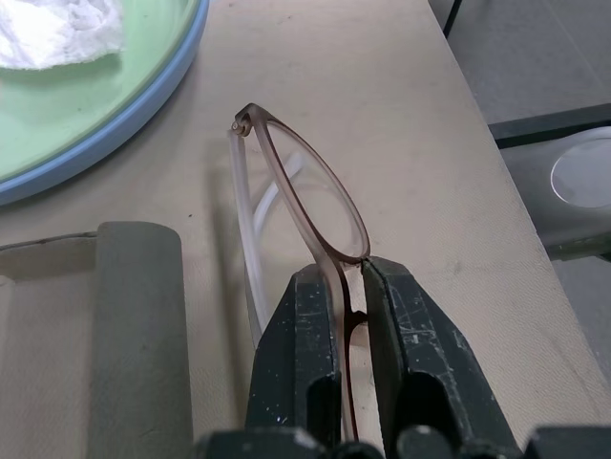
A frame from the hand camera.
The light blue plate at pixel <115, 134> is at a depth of 133 millimetres.
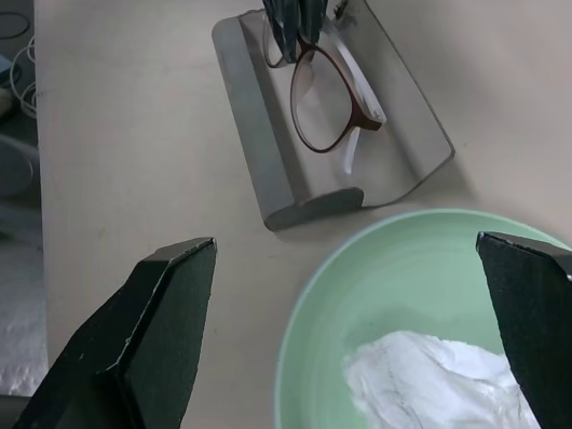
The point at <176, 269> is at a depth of 78 millimetres.
